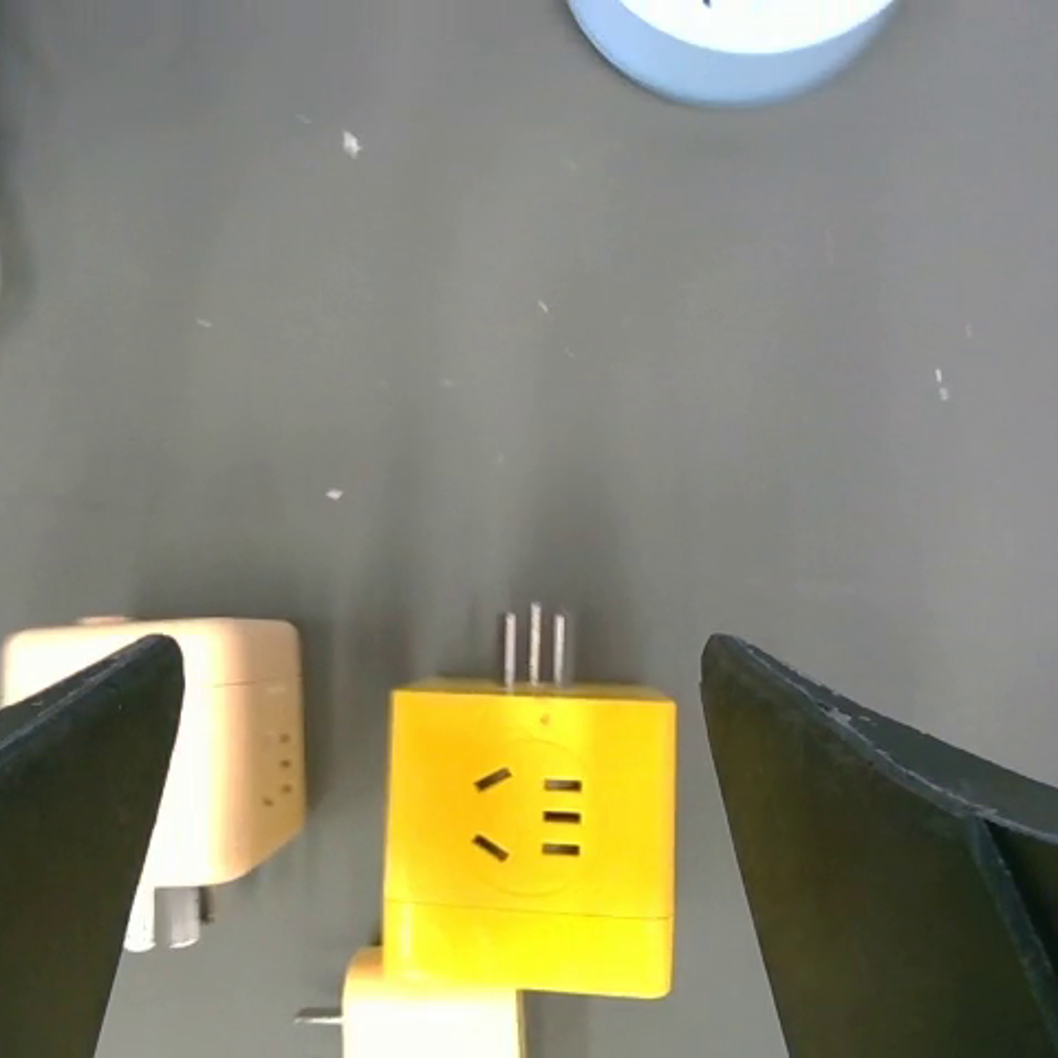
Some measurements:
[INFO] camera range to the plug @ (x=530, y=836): 17.4 centimetres.
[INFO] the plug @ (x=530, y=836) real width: 5.8 centimetres.
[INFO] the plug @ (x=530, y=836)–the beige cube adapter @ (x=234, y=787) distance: 6.6 centimetres.
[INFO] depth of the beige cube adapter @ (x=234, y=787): 19.1 centimetres.
